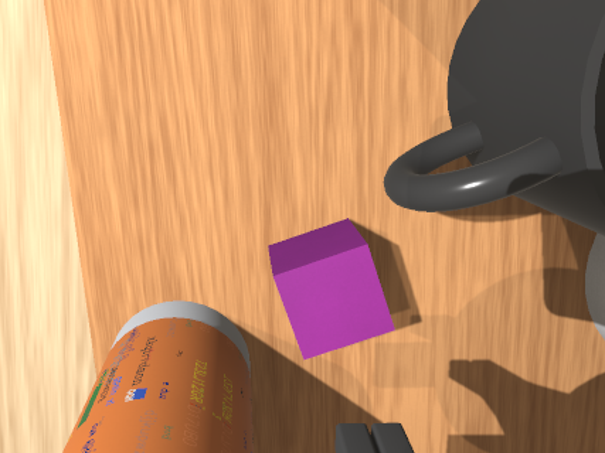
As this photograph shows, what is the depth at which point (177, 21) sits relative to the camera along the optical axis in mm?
180

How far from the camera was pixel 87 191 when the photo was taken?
0.631 ft

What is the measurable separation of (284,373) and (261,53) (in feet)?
0.407

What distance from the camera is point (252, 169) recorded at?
19.7cm

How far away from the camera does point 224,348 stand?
7.39 inches

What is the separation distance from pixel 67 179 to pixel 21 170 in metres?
0.017

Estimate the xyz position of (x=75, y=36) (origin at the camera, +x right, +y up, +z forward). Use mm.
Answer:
(-77, 65, 178)

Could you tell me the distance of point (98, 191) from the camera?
19.3 cm

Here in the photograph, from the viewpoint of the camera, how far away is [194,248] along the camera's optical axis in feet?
0.666

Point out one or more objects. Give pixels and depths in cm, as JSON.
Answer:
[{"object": "cube", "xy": [329, 288], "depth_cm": 17.9}, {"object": "bottle", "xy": [159, 442], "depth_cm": 12.9}, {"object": "mug", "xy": [551, 81], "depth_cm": 13.3}]

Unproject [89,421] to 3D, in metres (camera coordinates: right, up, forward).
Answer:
(-0.057, -0.052, 0.143)

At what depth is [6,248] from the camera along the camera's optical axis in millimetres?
195

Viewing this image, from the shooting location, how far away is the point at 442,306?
8.68 inches
